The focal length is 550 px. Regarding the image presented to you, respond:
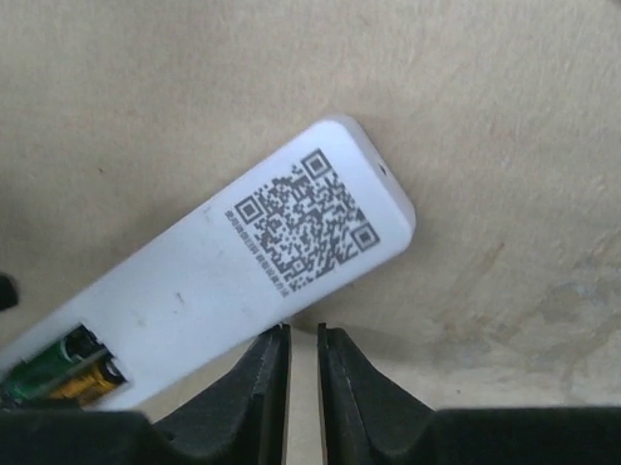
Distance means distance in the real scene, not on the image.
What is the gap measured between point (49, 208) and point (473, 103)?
0.123 m

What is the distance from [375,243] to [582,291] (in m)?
0.059

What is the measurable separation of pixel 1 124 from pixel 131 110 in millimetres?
41

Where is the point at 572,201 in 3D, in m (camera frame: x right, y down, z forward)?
(0.065, -0.008, 0.135)

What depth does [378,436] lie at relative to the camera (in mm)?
72

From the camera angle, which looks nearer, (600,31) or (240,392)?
(240,392)

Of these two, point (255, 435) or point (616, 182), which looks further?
point (616, 182)

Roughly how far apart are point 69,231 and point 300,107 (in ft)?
0.264

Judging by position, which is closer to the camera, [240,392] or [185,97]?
[240,392]

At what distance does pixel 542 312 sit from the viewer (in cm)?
14.6

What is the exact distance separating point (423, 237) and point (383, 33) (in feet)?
0.173

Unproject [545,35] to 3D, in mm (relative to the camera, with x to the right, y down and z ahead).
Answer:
(53, -45, 124)

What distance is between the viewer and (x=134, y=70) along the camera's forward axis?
0.143 meters

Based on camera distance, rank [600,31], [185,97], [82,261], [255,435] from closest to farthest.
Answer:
[255,435]
[600,31]
[185,97]
[82,261]

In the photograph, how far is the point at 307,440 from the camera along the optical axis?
6.89 inches

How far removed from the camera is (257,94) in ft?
0.458

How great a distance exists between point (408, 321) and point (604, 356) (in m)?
0.054

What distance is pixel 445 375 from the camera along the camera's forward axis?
158mm

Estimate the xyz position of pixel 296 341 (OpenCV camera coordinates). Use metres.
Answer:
(-0.004, 0.033, 0.162)

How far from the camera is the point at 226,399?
0.302ft

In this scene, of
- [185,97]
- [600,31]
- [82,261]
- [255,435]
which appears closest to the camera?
[255,435]

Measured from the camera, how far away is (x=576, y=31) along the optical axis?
0.122 metres

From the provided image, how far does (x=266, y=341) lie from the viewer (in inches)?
5.11
